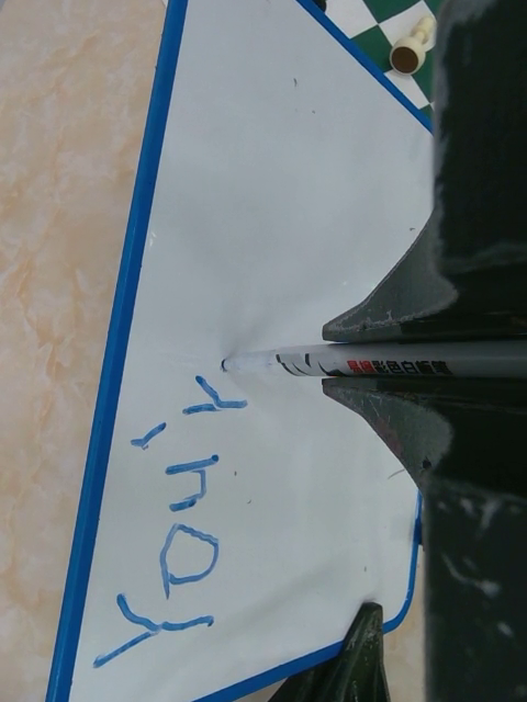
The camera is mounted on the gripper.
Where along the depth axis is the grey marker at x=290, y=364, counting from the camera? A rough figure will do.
~150 mm
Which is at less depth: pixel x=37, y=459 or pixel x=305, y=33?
pixel x=305, y=33
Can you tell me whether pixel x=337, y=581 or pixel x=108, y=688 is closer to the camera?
pixel x=108, y=688
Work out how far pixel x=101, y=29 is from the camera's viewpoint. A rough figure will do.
~365 mm
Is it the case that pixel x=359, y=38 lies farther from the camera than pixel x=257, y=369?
yes
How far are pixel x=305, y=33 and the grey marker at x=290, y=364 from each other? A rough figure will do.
~153 mm
